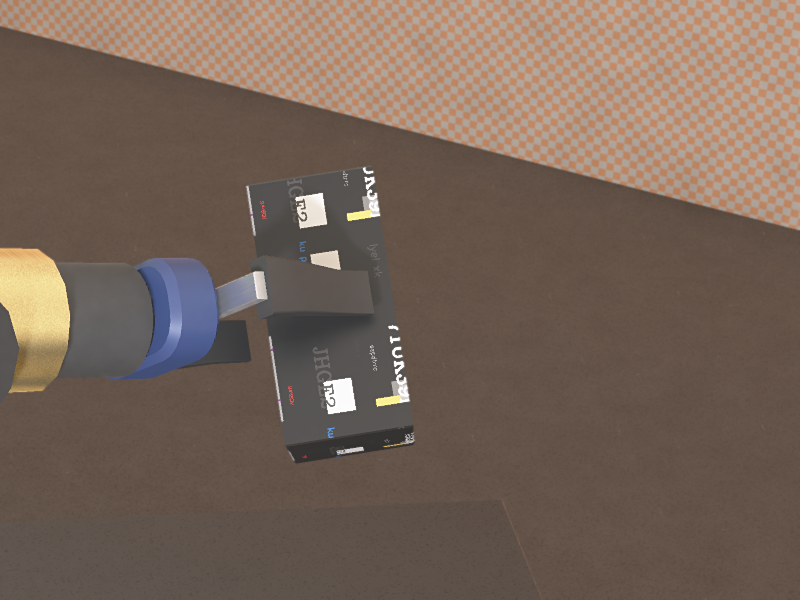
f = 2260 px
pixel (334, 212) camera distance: 42.5 in.
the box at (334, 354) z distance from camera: 42.0 in.
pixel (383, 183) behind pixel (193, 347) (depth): 103.2 in.
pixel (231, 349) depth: 44.3 in.
